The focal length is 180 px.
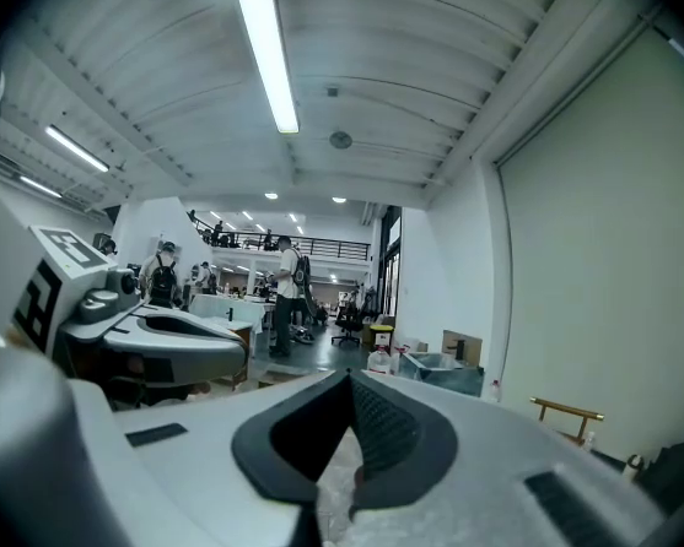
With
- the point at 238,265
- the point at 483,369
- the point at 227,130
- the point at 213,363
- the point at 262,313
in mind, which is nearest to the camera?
the point at 213,363

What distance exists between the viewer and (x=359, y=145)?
1.835 meters

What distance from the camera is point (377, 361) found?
198.9cm

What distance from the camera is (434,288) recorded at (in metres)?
2.143

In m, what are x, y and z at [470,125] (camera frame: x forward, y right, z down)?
(1.227, 1.191, -1.408)

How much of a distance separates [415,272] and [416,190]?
4.155 feet

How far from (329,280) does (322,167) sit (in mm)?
2957

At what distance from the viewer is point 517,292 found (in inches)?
41.09

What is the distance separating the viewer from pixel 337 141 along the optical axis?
1.398 metres

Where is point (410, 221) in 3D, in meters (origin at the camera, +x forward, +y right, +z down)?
(3.273, 1.288, -0.990)

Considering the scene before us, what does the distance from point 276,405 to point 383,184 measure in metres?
2.767

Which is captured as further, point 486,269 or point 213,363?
point 486,269

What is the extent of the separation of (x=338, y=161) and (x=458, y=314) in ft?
7.320

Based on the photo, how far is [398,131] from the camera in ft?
5.149

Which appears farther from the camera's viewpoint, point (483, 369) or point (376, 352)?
point (376, 352)

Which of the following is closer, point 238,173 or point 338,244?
point 238,173

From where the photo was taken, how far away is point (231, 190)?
2.414 metres

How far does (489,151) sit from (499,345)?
166.5 cm

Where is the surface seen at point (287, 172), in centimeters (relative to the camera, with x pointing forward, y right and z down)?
(214.9, -69.5, -128.7)

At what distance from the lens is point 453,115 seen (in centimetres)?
122.2

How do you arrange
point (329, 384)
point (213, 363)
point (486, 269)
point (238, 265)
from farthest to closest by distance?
point (238, 265) > point (486, 269) > point (213, 363) > point (329, 384)

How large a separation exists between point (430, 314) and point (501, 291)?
3.580 ft

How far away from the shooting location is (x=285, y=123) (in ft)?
4.196
